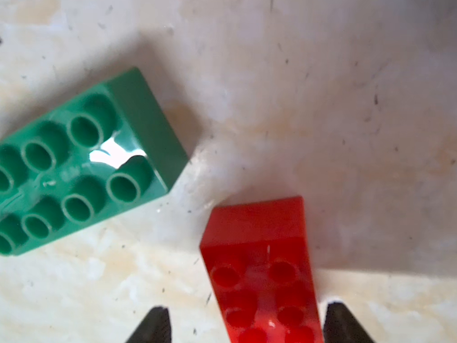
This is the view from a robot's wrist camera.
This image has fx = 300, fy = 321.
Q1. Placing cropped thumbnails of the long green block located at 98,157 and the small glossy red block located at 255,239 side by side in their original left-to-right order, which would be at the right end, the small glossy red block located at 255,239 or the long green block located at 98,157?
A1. the small glossy red block

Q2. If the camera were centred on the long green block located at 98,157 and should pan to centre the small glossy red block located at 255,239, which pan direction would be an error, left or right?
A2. left

